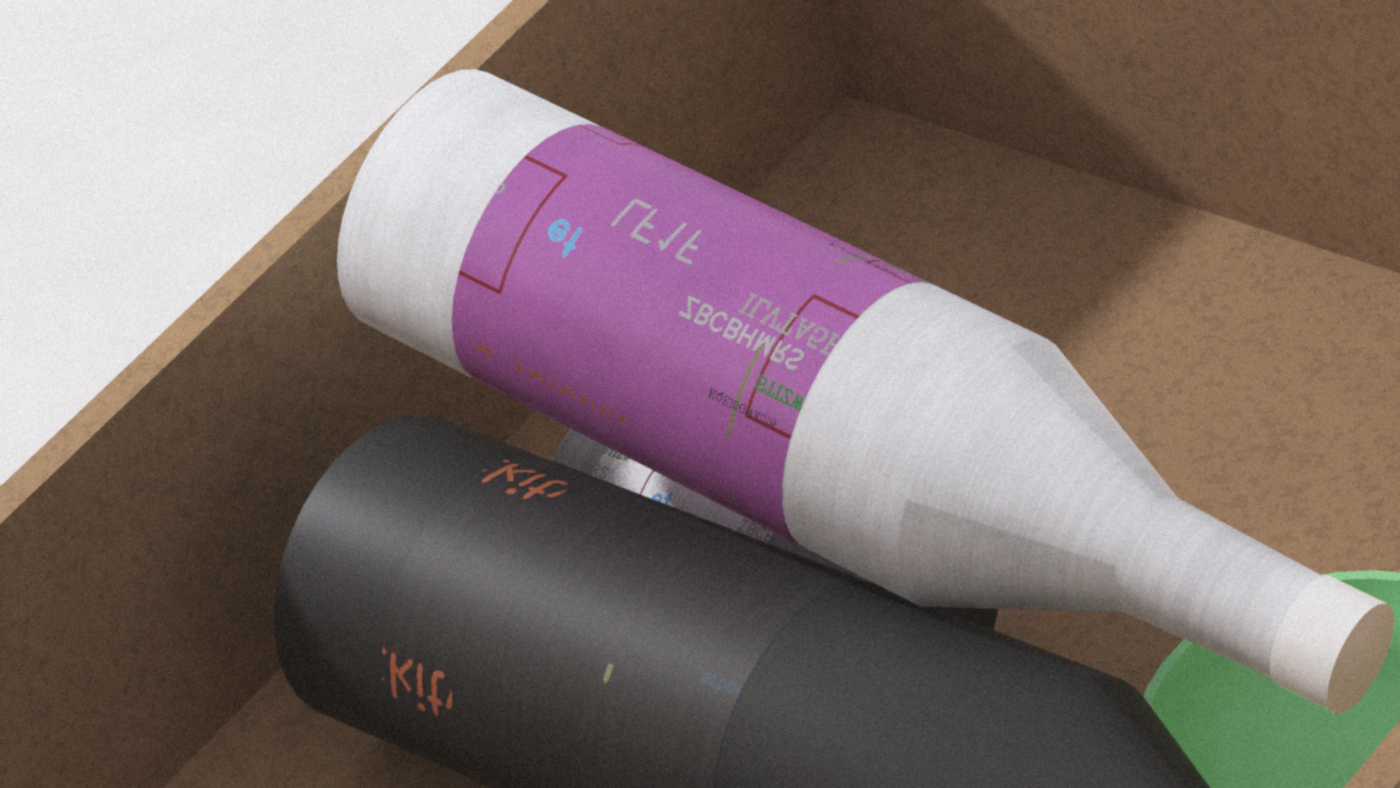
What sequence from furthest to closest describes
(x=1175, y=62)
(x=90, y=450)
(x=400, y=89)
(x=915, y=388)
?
1. (x=400, y=89)
2. (x=1175, y=62)
3. (x=90, y=450)
4. (x=915, y=388)

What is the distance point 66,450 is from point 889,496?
239mm

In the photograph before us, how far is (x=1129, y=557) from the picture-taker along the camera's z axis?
142.9 centimetres

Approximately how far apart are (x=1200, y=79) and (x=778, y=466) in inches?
9.83

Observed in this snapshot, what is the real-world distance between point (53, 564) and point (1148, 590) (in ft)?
1.011

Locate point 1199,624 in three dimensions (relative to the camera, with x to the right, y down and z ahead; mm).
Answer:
(124, 57, 1422)

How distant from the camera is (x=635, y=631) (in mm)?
1477

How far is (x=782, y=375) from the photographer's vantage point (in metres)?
1.456

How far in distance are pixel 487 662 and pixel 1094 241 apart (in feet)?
0.916

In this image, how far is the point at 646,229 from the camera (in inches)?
58.54

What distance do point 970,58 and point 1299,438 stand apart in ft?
0.583

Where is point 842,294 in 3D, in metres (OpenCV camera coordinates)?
(0.036, -0.025, 1.464)

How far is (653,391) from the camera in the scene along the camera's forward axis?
58.15 inches

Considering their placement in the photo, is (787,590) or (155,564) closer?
(787,590)

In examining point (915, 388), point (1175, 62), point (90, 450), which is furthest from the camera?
point (1175, 62)

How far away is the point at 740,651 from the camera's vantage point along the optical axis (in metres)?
1.460

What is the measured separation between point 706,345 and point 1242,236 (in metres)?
0.262

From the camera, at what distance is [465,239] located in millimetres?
1505

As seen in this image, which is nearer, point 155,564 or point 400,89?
point 155,564

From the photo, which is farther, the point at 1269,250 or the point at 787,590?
the point at 1269,250

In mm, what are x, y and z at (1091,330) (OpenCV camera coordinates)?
(113, -18, 1659)

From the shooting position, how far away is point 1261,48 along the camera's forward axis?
1.619 meters

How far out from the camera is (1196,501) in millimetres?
1595
